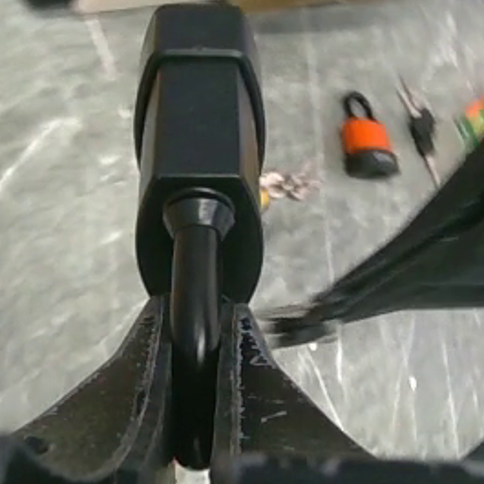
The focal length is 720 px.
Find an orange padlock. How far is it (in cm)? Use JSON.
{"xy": [371, 157], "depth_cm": 54.2}
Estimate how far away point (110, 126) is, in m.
0.42
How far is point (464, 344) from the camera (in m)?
0.59
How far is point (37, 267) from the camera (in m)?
0.36
